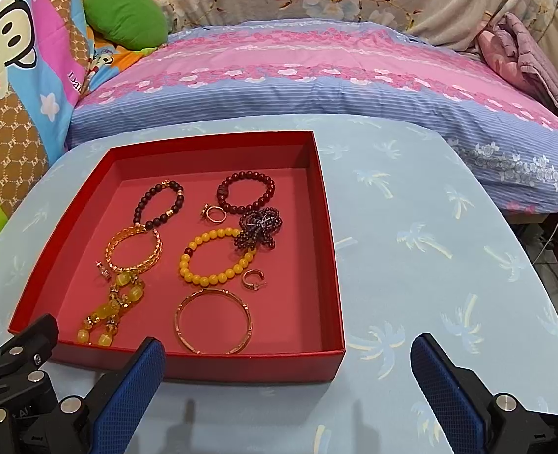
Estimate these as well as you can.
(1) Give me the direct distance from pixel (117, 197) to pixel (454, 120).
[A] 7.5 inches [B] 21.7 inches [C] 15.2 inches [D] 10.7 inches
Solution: B
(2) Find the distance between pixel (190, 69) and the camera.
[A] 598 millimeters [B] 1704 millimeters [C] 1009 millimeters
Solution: A
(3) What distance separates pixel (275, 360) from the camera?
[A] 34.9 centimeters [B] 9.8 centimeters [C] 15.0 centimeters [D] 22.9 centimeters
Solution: C
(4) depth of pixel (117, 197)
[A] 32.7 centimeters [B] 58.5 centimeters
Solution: A
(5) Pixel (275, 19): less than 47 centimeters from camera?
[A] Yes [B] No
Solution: B
